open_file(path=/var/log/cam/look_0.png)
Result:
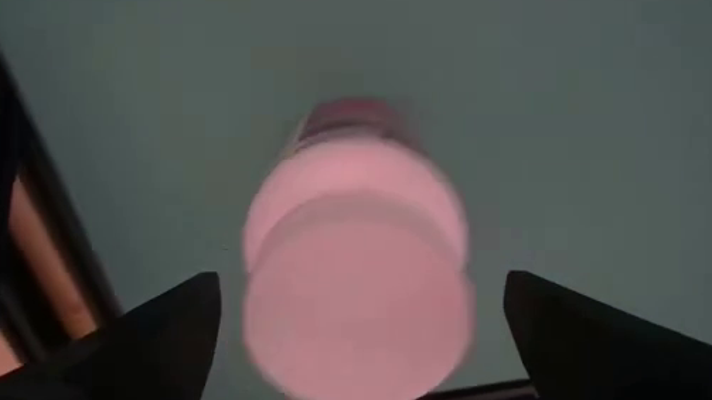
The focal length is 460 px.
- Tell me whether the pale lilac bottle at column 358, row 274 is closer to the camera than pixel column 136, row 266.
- yes
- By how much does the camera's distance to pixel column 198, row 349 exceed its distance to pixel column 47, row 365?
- around 1.1 in
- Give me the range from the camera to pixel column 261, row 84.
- around 7.9 in
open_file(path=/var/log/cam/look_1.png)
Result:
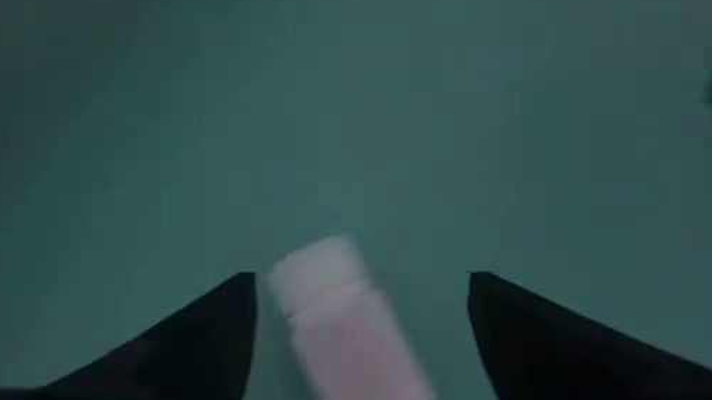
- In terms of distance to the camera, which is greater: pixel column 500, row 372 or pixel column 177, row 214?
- pixel column 177, row 214
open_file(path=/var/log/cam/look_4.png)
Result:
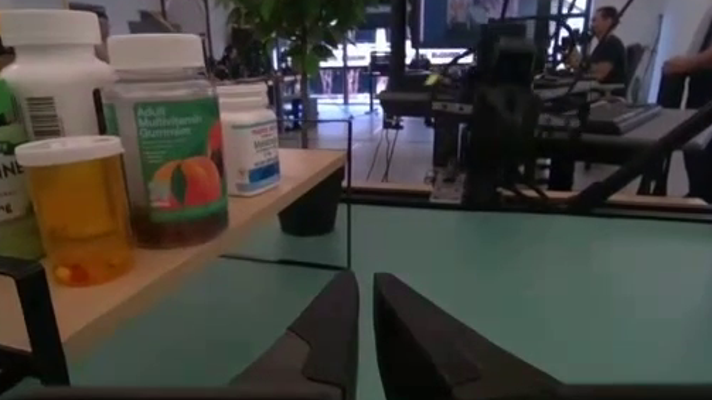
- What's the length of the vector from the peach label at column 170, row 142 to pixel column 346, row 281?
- around 7.0 in
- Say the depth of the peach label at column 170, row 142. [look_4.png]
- around 9.4 in
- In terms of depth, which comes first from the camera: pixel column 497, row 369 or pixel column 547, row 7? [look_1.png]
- pixel column 497, row 369
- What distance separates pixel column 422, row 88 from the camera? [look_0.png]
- around 8.1 in
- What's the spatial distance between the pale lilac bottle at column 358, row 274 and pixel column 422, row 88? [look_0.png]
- around 5.0 in
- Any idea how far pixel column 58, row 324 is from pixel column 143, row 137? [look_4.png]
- around 4.0 in
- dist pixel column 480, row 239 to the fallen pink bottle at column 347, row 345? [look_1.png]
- around 3.1 in
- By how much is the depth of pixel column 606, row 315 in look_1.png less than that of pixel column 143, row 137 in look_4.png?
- 1.9 in
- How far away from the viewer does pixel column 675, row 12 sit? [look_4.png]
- around 132.8 in
